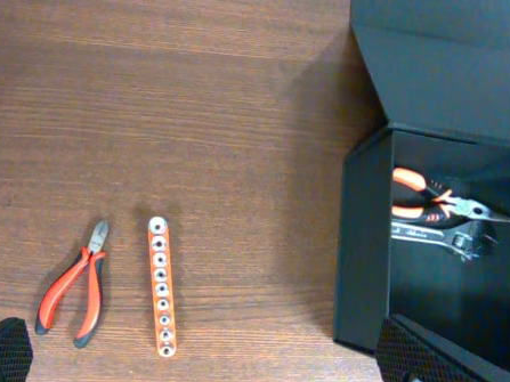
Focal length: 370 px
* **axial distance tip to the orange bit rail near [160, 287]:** 0.19 meters.
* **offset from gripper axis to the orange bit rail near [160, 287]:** 0.04 meters left, 0.13 meters down.
